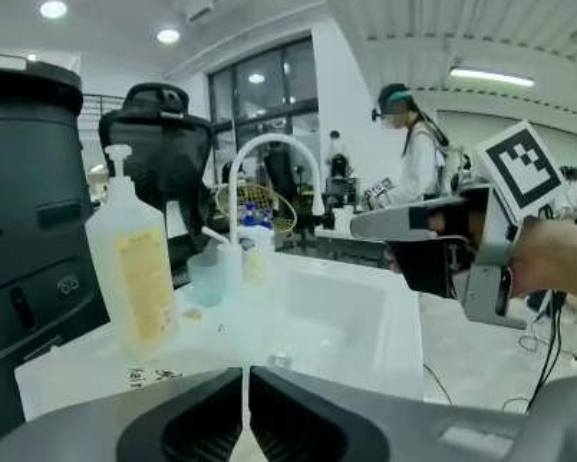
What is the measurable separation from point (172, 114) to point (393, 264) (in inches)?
35.33

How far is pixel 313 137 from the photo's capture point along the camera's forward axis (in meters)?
4.806

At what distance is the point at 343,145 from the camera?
4303mm

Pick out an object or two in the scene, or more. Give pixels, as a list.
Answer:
- bag (147, 378)

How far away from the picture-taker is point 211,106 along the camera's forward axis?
5.865 meters

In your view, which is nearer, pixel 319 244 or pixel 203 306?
pixel 203 306

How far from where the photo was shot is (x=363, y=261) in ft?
3.704

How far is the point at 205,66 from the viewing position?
513.2 centimetres

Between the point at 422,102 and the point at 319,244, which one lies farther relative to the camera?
the point at 422,102

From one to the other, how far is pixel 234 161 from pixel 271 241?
22.8cm

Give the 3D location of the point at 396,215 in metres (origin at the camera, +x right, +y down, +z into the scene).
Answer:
(0.098, -0.015, 0.192)

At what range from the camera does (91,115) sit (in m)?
3.458

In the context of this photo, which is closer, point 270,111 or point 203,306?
point 203,306

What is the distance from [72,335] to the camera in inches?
11.82

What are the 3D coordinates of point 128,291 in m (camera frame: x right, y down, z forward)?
(-0.203, 0.075, 0.222)

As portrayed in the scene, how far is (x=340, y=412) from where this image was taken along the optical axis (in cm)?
5.5

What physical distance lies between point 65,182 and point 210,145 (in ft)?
2.370

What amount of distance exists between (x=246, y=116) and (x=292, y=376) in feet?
20.970
